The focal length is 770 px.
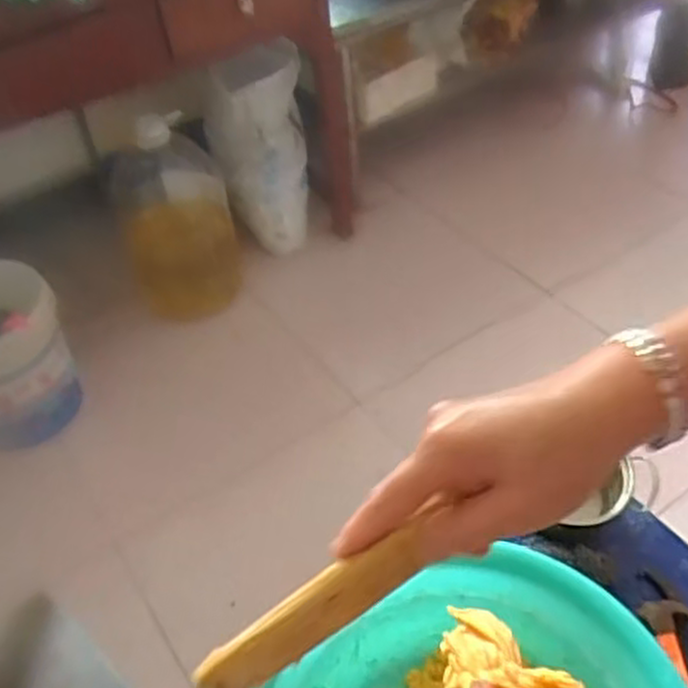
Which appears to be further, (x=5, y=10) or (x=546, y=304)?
(x=546, y=304)

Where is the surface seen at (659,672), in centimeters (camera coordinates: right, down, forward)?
(30.2, 31.4, 74.4)

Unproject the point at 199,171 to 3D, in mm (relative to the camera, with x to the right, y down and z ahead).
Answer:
(-344, -410, 1836)

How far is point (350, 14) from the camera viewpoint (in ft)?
5.909

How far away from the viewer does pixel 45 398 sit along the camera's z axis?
167.0 centimetres

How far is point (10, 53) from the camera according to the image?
4.839ft

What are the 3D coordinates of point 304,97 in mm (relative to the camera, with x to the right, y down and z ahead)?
(-97, -610, 1904)

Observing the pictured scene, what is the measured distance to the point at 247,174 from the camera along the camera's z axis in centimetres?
192.4

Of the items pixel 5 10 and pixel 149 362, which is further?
pixel 149 362

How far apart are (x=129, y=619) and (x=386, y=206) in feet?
3.971

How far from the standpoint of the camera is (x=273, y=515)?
1665mm

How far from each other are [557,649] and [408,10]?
158.3 cm

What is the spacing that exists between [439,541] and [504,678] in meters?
0.200

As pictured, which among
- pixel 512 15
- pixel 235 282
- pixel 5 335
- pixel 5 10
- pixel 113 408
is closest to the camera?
pixel 5 10

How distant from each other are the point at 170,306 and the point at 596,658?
1.404m

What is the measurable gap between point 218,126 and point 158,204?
0.231m

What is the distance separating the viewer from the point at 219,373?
1902 mm

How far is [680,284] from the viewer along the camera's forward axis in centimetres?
196.9

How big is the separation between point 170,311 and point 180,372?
0.170m

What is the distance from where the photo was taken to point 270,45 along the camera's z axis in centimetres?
171.3

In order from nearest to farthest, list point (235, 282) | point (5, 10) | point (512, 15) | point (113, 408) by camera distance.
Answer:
point (5, 10) → point (113, 408) → point (235, 282) → point (512, 15)

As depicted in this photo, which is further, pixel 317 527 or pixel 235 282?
pixel 235 282

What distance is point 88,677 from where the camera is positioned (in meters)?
0.386
